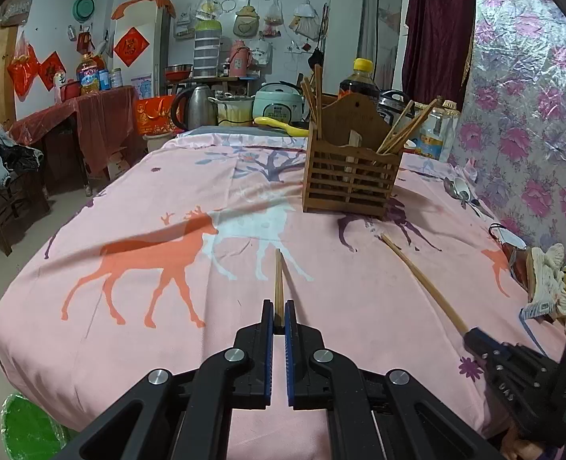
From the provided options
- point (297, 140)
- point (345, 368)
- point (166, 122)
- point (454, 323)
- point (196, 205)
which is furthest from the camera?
point (166, 122)

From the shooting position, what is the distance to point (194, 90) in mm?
907

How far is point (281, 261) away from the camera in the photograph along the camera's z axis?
287mm

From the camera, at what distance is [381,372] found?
0.583 feet

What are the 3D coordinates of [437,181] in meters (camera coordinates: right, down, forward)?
(0.467, -0.154, 0.627)

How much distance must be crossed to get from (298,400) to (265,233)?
0.279 m

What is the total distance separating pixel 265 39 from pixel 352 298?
2612 millimetres

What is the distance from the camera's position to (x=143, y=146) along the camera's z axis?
194.1 centimetres

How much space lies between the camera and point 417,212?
43.3 centimetres

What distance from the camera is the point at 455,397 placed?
14.5 centimetres

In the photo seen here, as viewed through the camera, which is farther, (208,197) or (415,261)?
(208,197)

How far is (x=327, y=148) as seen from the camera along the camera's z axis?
339 millimetres

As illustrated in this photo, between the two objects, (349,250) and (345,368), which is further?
(349,250)

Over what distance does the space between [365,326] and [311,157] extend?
242 millimetres

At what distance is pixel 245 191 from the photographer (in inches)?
16.49

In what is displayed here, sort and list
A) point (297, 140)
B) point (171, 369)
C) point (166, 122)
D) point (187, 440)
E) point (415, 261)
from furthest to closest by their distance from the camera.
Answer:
point (166, 122)
point (297, 140)
point (415, 261)
point (171, 369)
point (187, 440)

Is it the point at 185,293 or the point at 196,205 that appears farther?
the point at 196,205

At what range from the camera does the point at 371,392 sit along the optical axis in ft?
0.196

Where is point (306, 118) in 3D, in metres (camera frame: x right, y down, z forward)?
(0.106, -0.493, 0.997)

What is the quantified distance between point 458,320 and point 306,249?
219mm

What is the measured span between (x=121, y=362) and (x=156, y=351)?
3.6cm

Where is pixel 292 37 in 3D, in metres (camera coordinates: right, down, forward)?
(0.108, -1.947, 1.902)

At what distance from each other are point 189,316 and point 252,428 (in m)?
0.120
